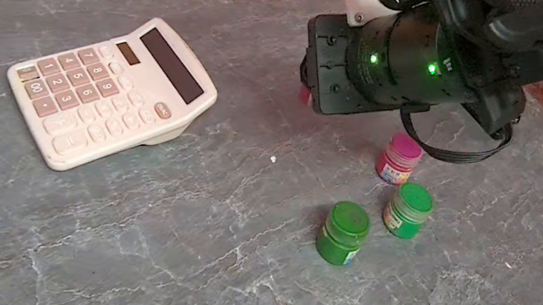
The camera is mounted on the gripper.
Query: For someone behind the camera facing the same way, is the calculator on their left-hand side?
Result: Yes
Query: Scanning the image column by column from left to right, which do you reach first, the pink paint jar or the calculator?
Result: The calculator
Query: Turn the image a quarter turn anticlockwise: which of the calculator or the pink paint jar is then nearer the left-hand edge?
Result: The calculator
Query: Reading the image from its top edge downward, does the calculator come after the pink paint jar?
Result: No
